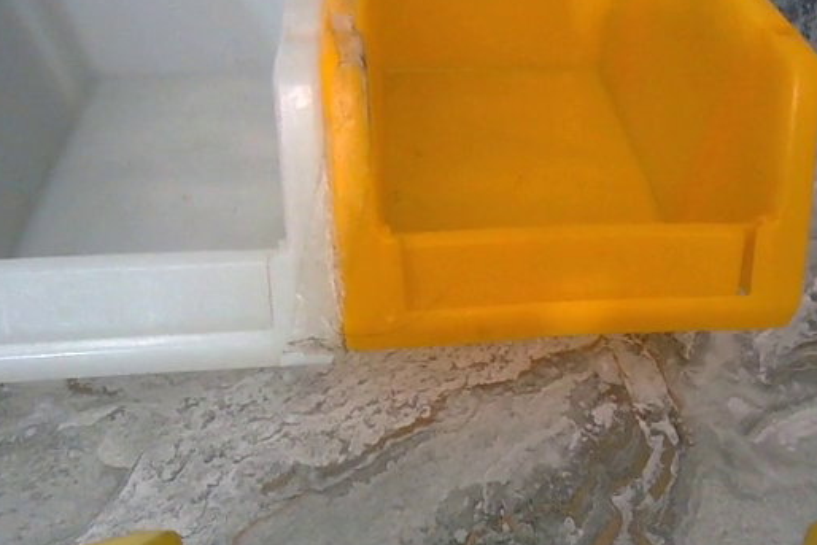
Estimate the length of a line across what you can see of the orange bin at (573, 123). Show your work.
Real size ≈ 11.9 cm
Opposite edges: (328, 143), (816, 143)
Size in the image = 816 − 328 = 488 px
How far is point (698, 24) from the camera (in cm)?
19.1
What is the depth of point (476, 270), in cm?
15.2
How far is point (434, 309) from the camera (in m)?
0.152
